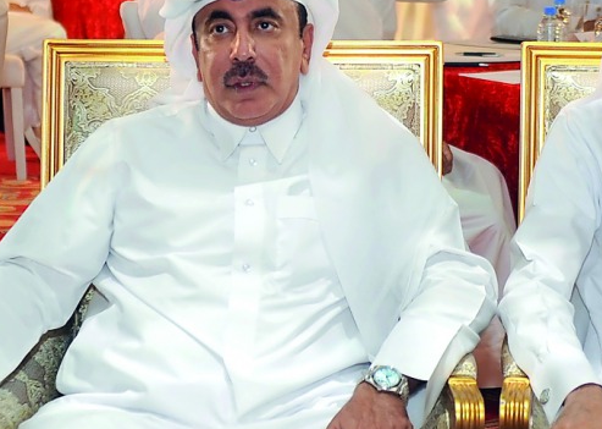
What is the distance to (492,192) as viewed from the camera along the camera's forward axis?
428cm

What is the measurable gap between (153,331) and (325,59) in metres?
0.74

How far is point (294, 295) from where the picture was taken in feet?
9.45

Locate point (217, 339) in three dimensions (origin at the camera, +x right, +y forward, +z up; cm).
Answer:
(-15, 286, -22)

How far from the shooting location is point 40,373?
2921mm

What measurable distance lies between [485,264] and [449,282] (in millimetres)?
110

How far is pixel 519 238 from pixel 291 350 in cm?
45

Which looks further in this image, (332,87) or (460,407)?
(332,87)

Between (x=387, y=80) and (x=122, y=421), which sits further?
(x=387, y=80)

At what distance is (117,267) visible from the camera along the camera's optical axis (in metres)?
3.00

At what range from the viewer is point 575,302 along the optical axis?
298cm

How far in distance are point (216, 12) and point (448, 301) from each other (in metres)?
0.69

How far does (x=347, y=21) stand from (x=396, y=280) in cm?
247

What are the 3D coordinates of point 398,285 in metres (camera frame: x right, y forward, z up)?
(0.18, 2.90, -0.13)

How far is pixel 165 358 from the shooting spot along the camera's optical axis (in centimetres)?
283

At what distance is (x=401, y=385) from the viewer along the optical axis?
2.61 m

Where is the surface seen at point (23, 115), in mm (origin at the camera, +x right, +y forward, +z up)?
(-1281, 7336, 457)

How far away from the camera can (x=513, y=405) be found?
99.7 inches

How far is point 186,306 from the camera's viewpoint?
9.49 feet

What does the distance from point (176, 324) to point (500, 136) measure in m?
1.64
